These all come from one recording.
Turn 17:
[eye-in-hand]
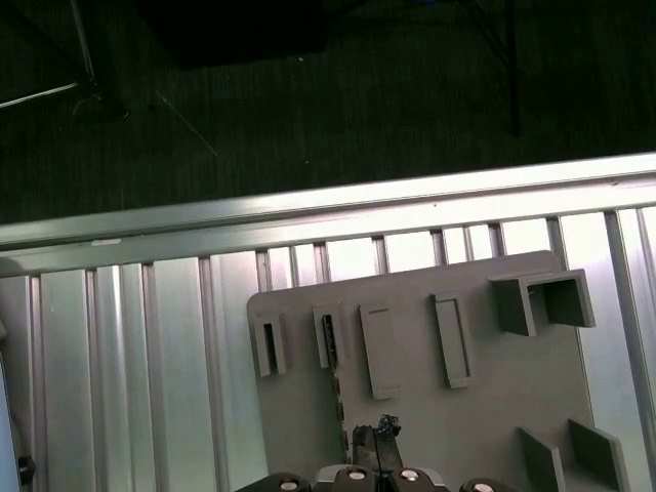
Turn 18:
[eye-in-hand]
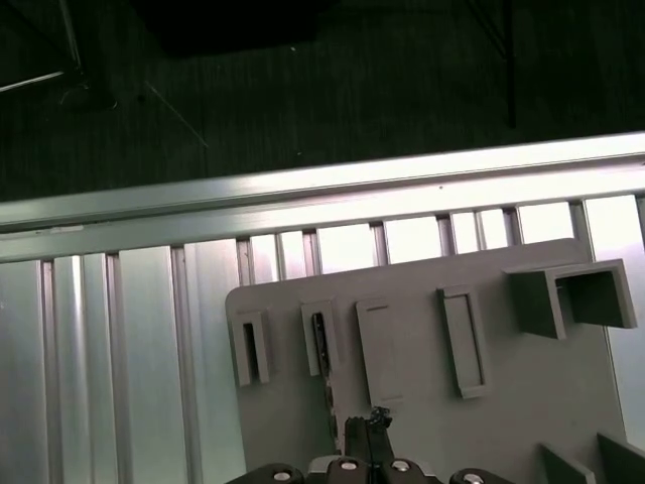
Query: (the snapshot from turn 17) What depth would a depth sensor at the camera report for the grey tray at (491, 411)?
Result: 10.1 inches
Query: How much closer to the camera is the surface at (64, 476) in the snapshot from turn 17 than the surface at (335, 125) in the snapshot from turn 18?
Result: 31.5 inches
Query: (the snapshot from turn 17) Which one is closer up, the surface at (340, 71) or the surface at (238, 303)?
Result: the surface at (238, 303)
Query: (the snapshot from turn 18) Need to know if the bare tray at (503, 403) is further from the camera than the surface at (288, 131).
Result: no
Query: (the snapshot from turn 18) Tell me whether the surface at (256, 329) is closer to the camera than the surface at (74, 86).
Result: yes
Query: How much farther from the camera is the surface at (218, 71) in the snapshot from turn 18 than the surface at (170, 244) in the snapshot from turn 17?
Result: 31.7 inches
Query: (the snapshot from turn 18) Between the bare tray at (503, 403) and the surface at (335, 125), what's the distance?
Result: 37.0 inches
